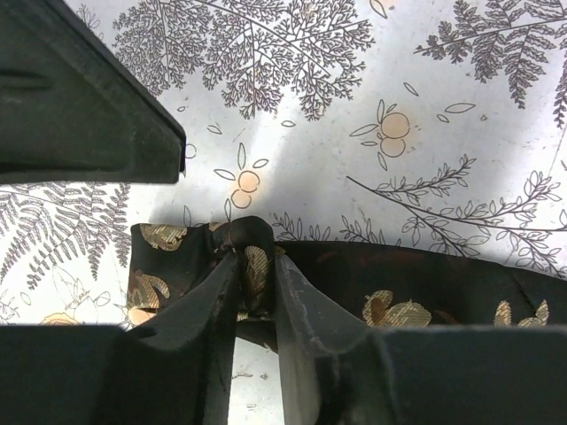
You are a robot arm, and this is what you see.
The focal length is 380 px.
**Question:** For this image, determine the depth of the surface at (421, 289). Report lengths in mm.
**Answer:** It's roughly 131 mm from the lens.

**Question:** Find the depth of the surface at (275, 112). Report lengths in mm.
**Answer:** Somewhere near 157 mm.

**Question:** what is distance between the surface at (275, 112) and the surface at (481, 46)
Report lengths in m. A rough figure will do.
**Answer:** About 0.08 m.

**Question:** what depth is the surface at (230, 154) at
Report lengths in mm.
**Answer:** Roughly 162 mm.

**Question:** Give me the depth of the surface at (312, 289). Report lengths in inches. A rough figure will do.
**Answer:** 4 in, roughly.

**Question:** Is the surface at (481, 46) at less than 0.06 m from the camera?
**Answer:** No

